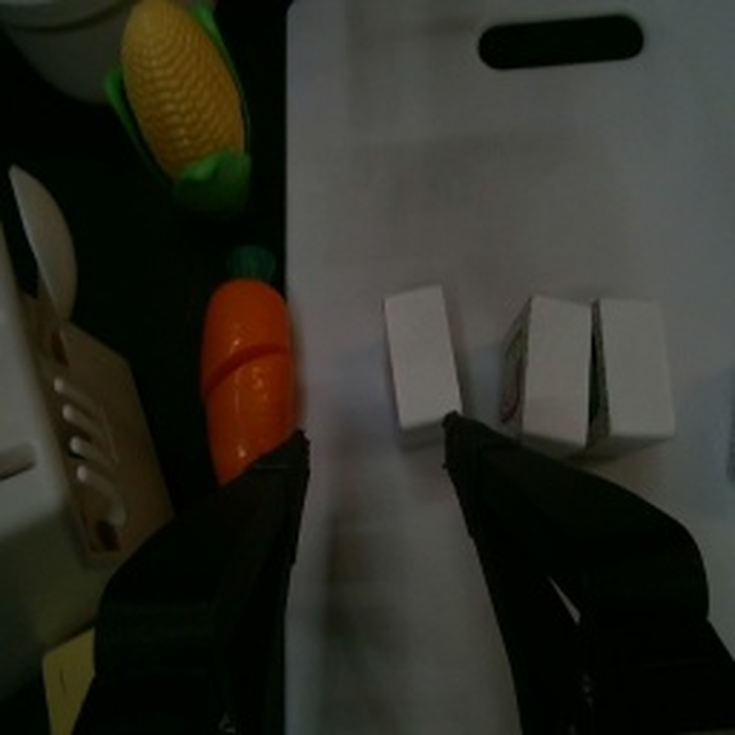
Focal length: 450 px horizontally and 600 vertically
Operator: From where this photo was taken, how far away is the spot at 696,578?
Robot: Looks like 7.2 centimeters.
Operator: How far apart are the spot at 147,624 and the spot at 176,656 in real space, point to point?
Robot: My estimate is 0.6 centimeters.
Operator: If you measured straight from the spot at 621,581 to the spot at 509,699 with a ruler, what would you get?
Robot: Estimated: 11.1 centimeters.
